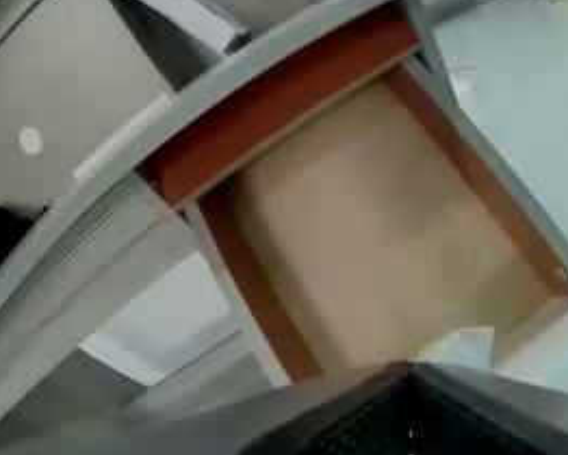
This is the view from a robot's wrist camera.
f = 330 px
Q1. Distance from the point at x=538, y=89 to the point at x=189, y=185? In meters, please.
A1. About 1.368 meters apart.

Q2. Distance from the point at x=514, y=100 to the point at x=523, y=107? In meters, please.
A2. About 0.082 meters apart.

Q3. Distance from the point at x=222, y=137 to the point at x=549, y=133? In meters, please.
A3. About 1.052 meters apart.

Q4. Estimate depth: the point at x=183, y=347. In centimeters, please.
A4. About 84.0 centimeters.

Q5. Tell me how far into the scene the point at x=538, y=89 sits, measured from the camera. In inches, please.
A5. Approximately 37.4 inches.

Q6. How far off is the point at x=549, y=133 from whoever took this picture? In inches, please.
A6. That's 30.4 inches.

